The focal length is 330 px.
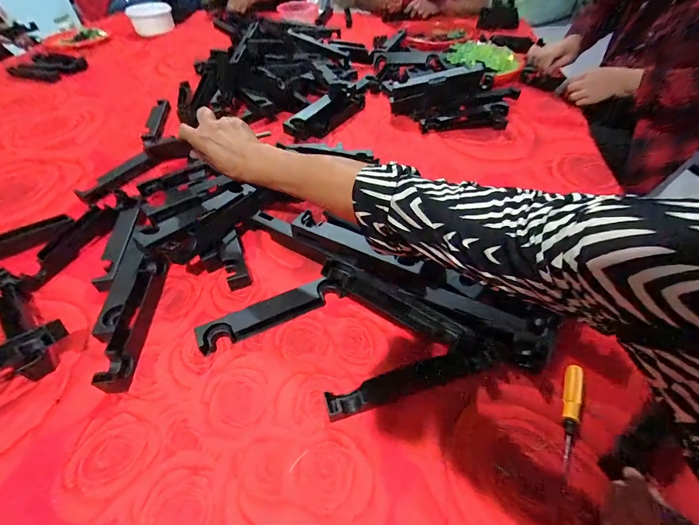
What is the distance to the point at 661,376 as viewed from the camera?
0.200 meters

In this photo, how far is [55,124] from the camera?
83.2 centimetres

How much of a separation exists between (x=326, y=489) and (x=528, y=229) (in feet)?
0.910

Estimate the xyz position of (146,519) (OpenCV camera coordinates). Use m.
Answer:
(-0.174, 0.220, 0.271)

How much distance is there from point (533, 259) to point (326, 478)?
0.260 meters

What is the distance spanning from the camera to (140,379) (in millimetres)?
368

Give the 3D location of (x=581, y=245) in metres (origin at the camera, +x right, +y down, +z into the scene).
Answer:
(0.149, -0.011, 0.213)

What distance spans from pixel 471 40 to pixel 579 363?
1.023 m

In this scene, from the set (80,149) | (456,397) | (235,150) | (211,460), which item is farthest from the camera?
(80,149)

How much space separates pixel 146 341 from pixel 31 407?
0.399 feet

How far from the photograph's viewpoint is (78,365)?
37.6 cm

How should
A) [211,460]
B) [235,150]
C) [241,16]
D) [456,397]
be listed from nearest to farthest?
1. [211,460]
2. [456,397]
3. [235,150]
4. [241,16]

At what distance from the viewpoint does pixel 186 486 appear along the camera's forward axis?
0.943ft

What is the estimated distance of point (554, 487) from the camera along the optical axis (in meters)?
0.300

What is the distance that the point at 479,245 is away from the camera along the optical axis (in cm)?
25.8

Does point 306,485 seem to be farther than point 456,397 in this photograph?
No

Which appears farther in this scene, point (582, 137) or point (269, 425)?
point (582, 137)

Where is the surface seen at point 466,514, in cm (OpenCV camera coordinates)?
(10.3, 22.2, 28.5)

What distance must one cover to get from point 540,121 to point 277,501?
3.022 feet

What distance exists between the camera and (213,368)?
377 mm

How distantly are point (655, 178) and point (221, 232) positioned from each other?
1162mm

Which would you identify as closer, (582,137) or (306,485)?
(306,485)

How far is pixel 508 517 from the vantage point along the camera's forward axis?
0.925 ft
